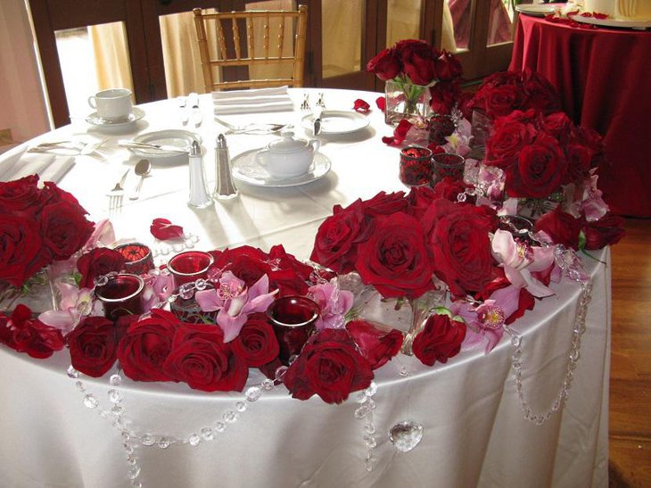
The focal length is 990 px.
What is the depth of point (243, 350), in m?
1.399
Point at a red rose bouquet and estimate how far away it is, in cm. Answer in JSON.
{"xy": [416, 79], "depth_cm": 206.1}
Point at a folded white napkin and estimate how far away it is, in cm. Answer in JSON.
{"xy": [252, 101], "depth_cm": 233.9}
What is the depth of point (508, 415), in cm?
160.6
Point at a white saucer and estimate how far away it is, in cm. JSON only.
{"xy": [266, 179], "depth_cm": 191.6}
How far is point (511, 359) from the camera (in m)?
1.533
